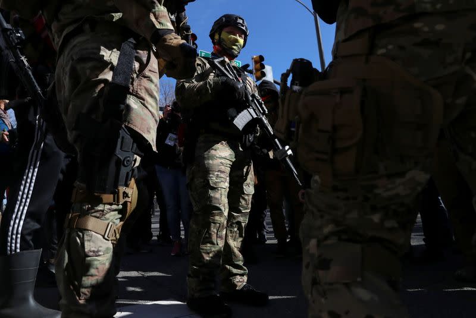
Operator: Depth of the black rifle at column 254, row 116 from the viewer? Roughly is fine.
Robot: 3.7 m
Operator: Depth of the tactical helmet at column 228, row 23 from the viewer? Roughly is fine.
Robot: 4.0 m
Operator: Depth of the sneaker at column 246, row 296 from the viewer? Roughly is fine.
Robot: 3.3 m
Operator: Depth of the camouflage trousers at column 218, row 214 from the viewer? Roughly is fine.
Robot: 3.3 m
